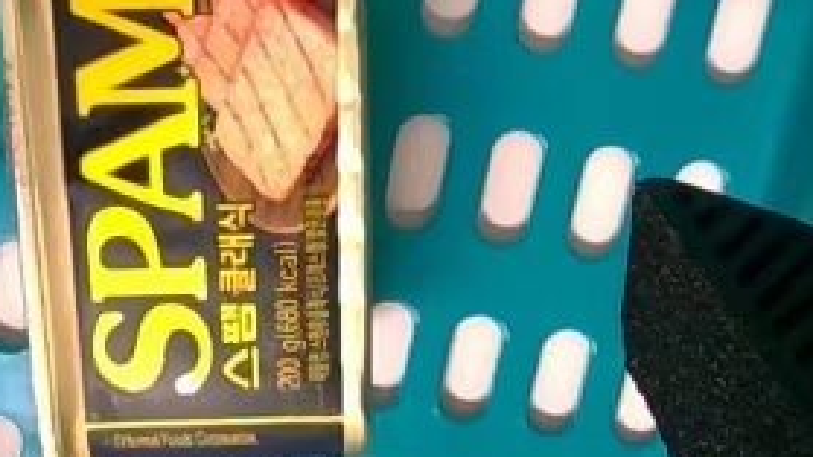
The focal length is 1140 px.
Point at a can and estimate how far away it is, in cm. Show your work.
Location: (176, 7)
Edge pixels: (16, 177), (362, 159)
Size in pixels = sqrt((362 - 16)^2 + (177 - 159)^2) = 346 px
Physical size ≈ 5.0 cm
Distance = focal length * physical size / size in pixels = 1140 * 5.0 / 346 = 16.5 cm
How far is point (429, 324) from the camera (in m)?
0.223
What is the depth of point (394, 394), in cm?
22.6
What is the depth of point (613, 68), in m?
0.211
